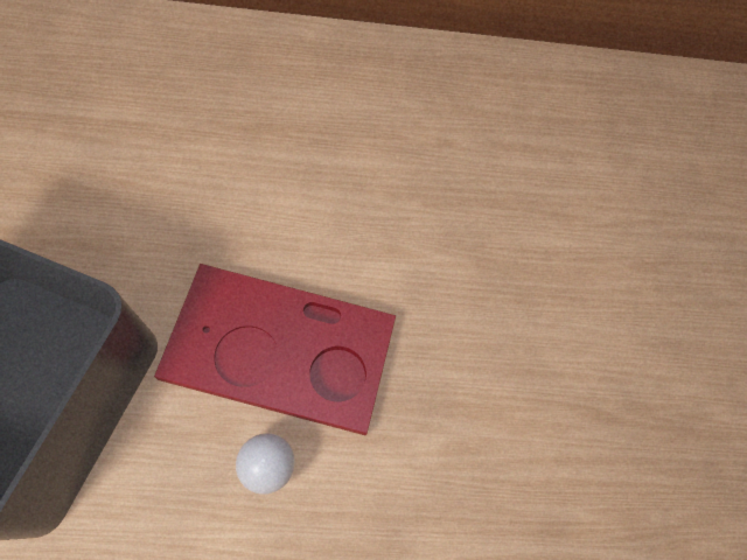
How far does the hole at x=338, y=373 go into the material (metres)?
0.011
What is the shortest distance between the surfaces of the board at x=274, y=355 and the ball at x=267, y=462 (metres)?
0.019
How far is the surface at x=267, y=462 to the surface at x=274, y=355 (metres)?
0.086
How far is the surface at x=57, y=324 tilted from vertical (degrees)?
90
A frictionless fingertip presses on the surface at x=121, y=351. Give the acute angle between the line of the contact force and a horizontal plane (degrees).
0
